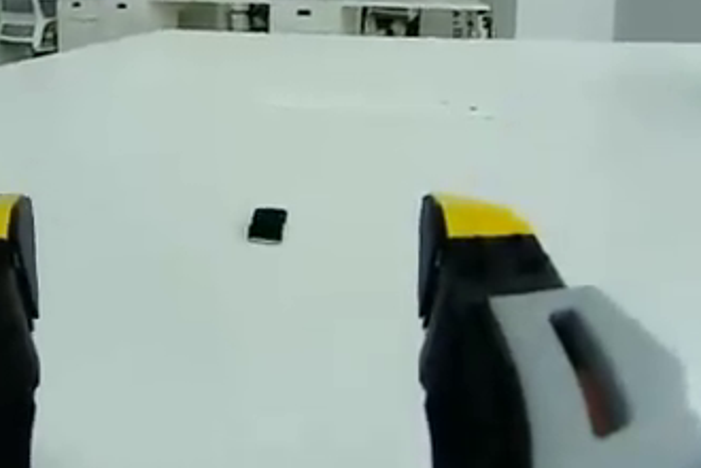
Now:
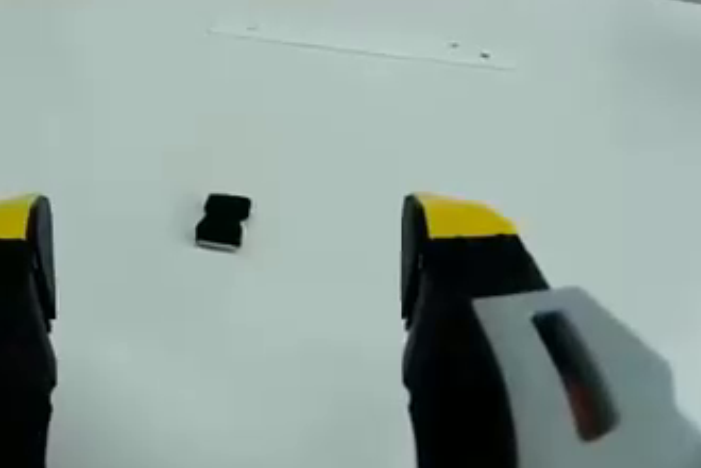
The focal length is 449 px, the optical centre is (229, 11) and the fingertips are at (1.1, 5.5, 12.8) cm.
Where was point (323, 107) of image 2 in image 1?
[341, 154]
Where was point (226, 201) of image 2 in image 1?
[268, 212]
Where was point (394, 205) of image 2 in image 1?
[411, 208]
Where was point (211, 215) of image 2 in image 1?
[256, 224]
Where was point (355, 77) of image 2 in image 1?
[367, 132]
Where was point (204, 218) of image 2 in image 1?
[251, 225]
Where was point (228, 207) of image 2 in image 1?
[270, 217]
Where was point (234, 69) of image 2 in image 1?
[263, 130]
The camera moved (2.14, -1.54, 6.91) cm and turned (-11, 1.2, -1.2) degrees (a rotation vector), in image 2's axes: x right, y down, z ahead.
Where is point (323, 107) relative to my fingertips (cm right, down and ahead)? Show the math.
Match in image 1: (341, 154)
Lens distortion: too large to triangulate
Estimated depth ≈ 29.3 cm
Right of the camera ≈ 6.3 cm
Down from the camera ≈ 6.5 cm
From the fingertips = (right, down, depth) - fingertips = (6.3, 6.5, 29.3) - (1.1, 5.5, 12.8) = (5.2, 1.0, 16.5) cm
Would closing now pinch that exact spot? no
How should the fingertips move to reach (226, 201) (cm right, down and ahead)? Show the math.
Match in image 1: (268, 212)
Lens distortion: too large to triangulate
Estimated depth ≈ 18.6 cm
Right of the camera ≈ -0.2 cm
Down from the camera ≈ 8.4 cm
From the fingertips = (right, down, depth) - fingertips = (-0.2, 8.4, 18.6) - (1.1, 5.5, 12.8) = (-1.3, 2.9, 5.8) cm
Would closing now pinch that exact spot? no
